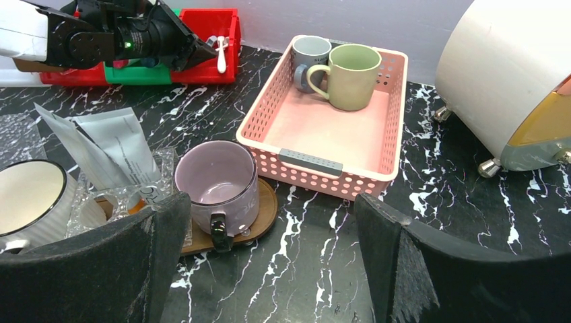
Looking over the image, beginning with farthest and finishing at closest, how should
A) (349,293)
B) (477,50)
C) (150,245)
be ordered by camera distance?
1. (477,50)
2. (349,293)
3. (150,245)

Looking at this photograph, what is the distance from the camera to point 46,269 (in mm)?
59

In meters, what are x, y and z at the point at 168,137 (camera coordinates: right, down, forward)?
(-0.201, -0.046, 0.496)

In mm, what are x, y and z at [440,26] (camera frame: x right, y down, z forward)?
(283, -253, 529)

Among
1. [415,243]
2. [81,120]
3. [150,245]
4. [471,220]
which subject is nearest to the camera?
[415,243]

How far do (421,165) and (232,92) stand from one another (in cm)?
36.6

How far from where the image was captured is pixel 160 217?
0.11 metres

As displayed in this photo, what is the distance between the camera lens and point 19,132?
1.639ft

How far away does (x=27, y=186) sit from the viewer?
0.961ft

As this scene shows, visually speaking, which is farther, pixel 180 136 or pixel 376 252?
pixel 180 136

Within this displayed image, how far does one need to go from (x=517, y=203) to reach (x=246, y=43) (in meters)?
0.61

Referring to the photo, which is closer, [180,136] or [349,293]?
[349,293]

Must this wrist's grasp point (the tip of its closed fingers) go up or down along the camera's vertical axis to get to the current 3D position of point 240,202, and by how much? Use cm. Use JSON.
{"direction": "down", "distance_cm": 2.1}

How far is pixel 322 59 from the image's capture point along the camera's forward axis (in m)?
0.50

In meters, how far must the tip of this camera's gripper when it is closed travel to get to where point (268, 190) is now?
0.25

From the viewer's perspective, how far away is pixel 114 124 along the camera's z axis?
0.26 metres

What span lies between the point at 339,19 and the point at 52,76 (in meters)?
0.56

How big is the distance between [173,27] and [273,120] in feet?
0.71

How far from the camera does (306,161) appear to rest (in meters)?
0.36

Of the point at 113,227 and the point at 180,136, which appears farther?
the point at 180,136

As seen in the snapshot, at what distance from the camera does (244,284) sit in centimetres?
34.9

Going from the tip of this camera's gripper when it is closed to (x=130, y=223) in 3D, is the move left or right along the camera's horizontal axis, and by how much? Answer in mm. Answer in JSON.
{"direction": "left", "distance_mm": 44}

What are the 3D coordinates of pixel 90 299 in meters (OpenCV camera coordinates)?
(-0.049, 0.034, 0.073)

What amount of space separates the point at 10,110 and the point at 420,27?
2.557ft

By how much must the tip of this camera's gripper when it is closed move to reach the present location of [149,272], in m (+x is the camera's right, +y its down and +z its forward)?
(-0.041, 0.021, -0.046)

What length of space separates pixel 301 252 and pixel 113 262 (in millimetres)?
313

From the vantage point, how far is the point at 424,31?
1.786 feet
